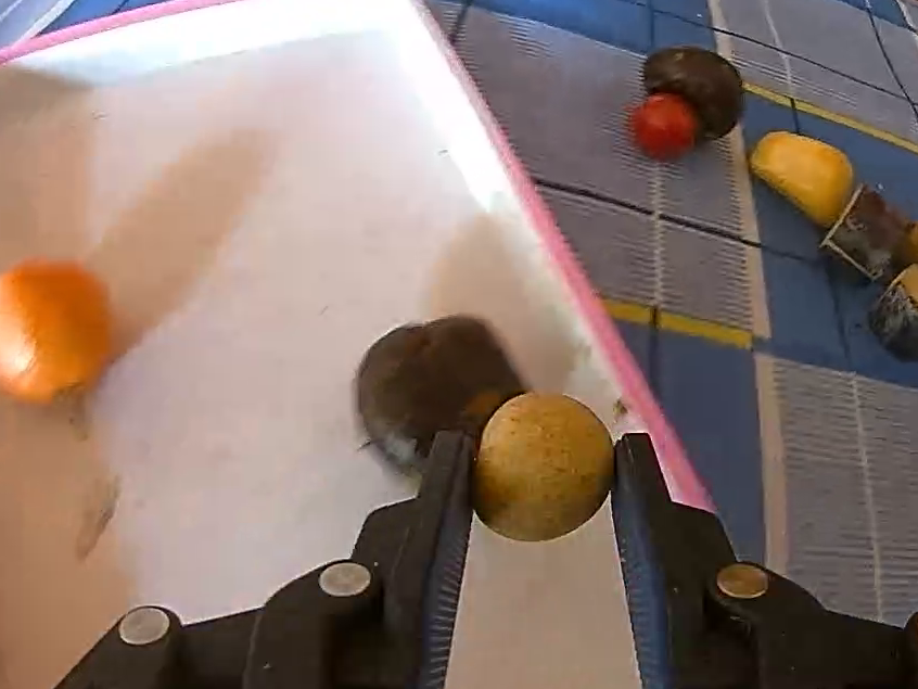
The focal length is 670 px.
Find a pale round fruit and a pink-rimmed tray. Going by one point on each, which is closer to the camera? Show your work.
Pale round fruit: at (540, 477), depth ≈ 10.1 cm
Pink-rimmed tray: at (281, 174), depth ≈ 21.9 cm
Comparison: 10.1 < 21.9
Closer to the camera: pale round fruit
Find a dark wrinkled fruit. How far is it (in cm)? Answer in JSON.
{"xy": [444, 374], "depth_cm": 15.5}
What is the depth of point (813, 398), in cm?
21.5
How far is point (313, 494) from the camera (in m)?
0.159
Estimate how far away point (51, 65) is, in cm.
20.9
